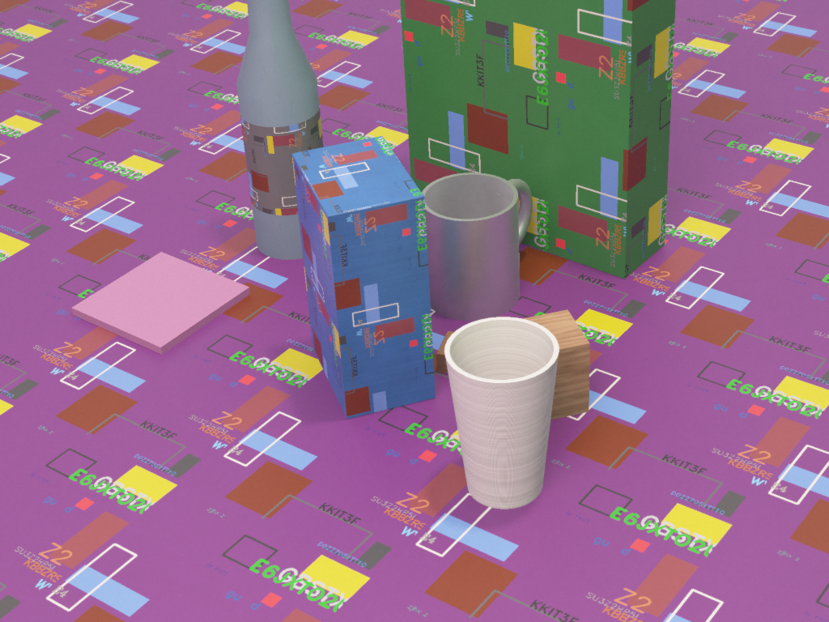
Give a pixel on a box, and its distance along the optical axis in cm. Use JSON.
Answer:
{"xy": [366, 274], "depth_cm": 96.8}

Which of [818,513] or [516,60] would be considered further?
[516,60]

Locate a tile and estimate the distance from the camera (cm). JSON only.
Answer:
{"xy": [161, 302], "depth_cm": 114.3}

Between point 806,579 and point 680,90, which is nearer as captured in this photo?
point 806,579

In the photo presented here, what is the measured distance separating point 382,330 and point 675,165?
403mm

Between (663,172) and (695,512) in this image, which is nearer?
(695,512)

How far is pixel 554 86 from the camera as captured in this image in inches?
43.38

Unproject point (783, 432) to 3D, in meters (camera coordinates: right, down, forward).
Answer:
(0.237, 0.078, 0.989)

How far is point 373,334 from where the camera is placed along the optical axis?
0.994 m

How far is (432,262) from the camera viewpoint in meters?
1.102

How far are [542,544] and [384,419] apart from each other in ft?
0.521

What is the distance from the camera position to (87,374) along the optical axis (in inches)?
42.61

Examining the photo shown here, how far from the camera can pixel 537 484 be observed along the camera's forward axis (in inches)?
37.09

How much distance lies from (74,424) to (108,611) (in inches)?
7.28

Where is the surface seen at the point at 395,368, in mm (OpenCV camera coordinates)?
(-13, 38, 1013)

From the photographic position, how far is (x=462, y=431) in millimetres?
919

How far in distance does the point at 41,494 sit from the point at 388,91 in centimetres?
60.1

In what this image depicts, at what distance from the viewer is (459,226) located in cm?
107.0

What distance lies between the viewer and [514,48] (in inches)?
43.67
